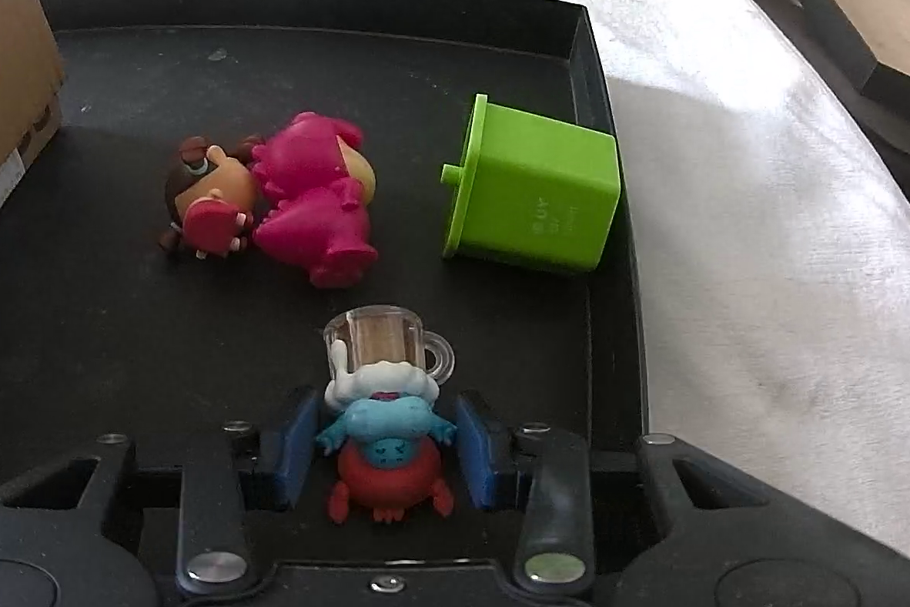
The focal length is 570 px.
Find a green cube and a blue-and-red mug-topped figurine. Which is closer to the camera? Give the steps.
Green cube: pixel (536, 182), depth ~ 16.3 cm
Blue-and-red mug-topped figurine: pixel (386, 436), depth ~ 12.1 cm
Comparison: 12.1 < 16.3
Answer: blue-and-red mug-topped figurine
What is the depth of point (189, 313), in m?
0.179
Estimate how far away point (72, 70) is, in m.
0.283
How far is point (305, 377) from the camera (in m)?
0.166
